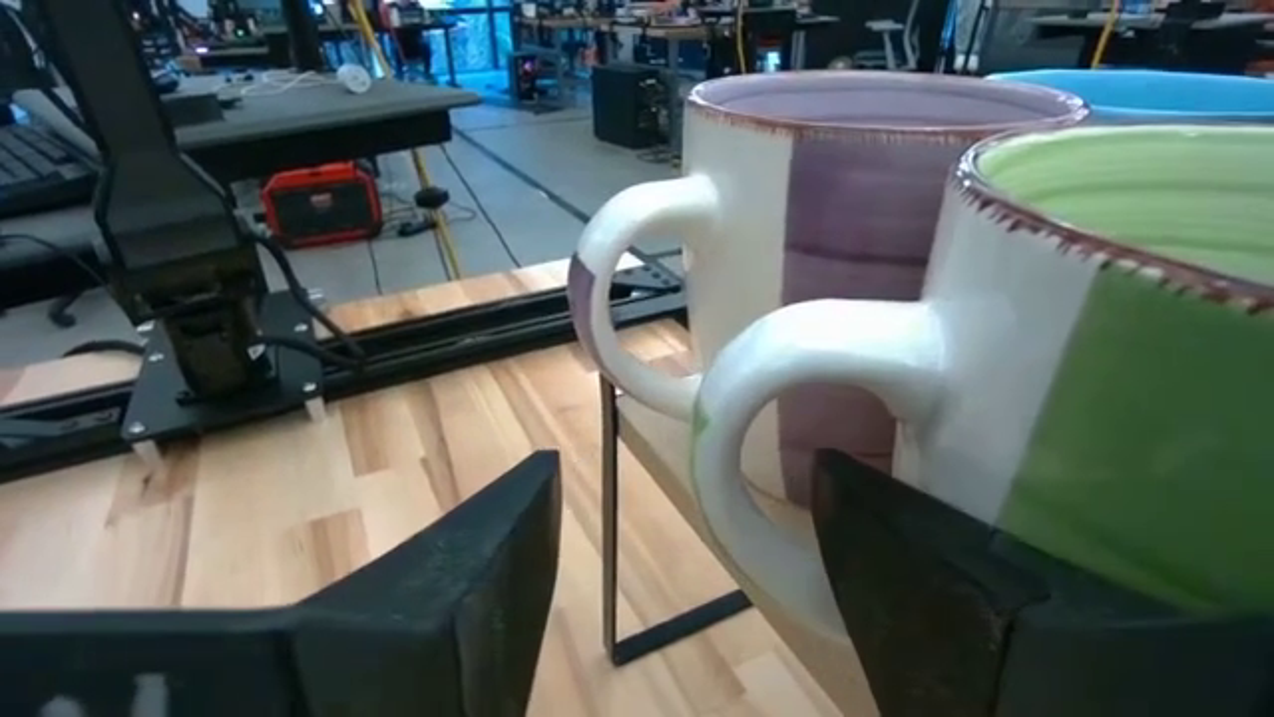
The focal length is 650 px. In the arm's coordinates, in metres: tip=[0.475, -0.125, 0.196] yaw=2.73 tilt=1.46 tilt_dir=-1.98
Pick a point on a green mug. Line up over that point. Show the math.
Green mug: pixel (1135, 341)
Going straight down, the gripper lands: below the image
Gap right in the image ~ 0.038 m
Gap up in the image ~ -0.036 m, after correcting for the viewing angle (in raw pixels, the point is above the landing spot)
Image right, in the arm's axes = (cos(yaw), sin(yaw)) = (cos(2.73), sin(2.73)) = (-0.916, 0.400)
Image up, in the arm's axes = (-sin(yaw), cos(yaw)) = (-0.400, -0.916)
Move = gap right * image right + gap up * image up = 0.038 * (-0.916, 0.400) + (-0.036) * (-0.400, -0.916) = (-0.020, 0.048) m
Target = tip + move = (0.475, -0.125) + (-0.020, 0.048) = (0.455, -0.077) m
Length of the move = sqrt((-0.020)**2 + 0.048**2) = 0.052 m
Already lined up (within 0.02 m)? 0.052 >= 0.02, so no
